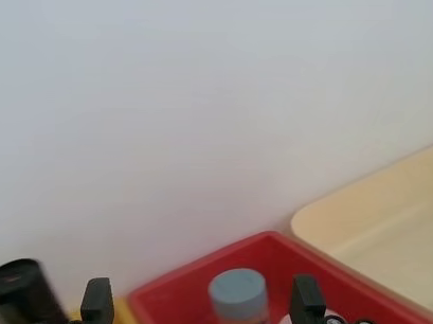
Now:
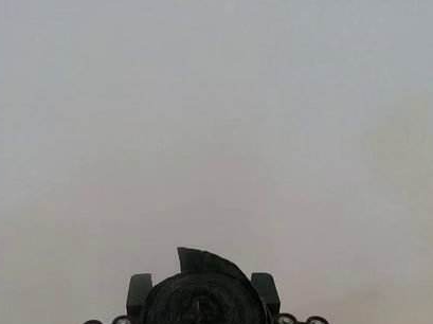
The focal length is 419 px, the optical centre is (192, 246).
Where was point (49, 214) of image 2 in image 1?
out of view
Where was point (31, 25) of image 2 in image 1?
out of view
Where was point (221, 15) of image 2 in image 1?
out of view
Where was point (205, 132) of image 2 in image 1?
out of view
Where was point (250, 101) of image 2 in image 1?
out of view
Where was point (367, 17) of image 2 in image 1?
out of view
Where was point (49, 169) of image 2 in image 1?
out of view
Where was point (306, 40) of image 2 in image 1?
out of view
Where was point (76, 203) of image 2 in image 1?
out of view
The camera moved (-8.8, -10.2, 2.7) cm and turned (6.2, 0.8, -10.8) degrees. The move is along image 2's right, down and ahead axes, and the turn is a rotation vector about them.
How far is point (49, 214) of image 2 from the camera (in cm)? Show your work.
In image 1: out of view, so can't triangulate
Depth ≈ 28.8 cm
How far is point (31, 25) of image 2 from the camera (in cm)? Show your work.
In image 1: out of view, so can't triangulate
Depth ≈ 23.9 cm
